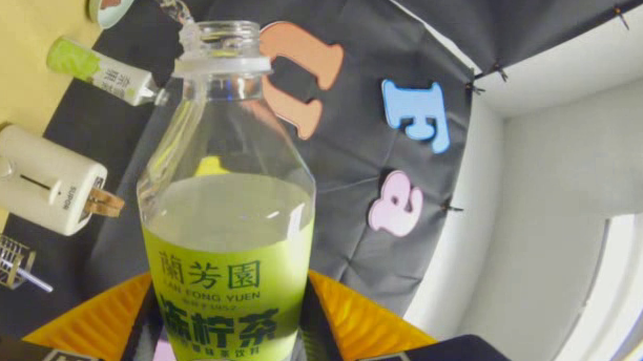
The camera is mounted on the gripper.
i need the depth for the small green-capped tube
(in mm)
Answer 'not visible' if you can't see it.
~436 mm.
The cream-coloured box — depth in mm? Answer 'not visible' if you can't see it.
~356 mm.
